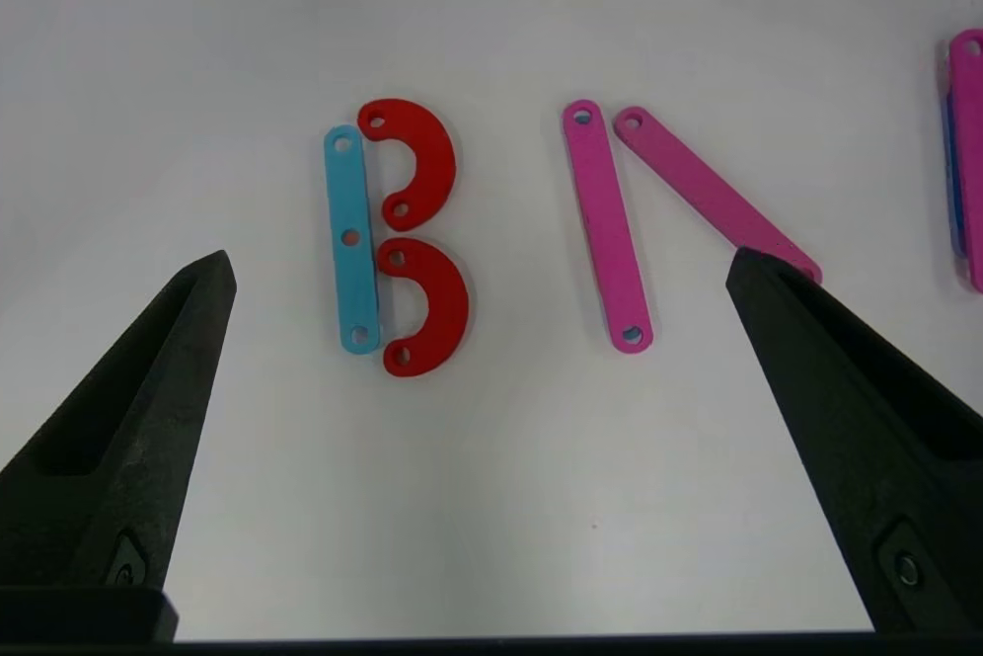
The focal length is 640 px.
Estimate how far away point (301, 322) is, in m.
0.340
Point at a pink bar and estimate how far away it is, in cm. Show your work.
Location: (614, 259)
Endpoints: (577, 101), (635, 352)
Apparent span = √((635 - 577)² + (352 - 101)²) = 258 px
True span ≈ 13.2 cm
Depth = focal length · true span / apparent span = 640 · 13.2 / 258 = 32.7 cm
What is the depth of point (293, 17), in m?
0.365
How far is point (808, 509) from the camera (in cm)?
29.8
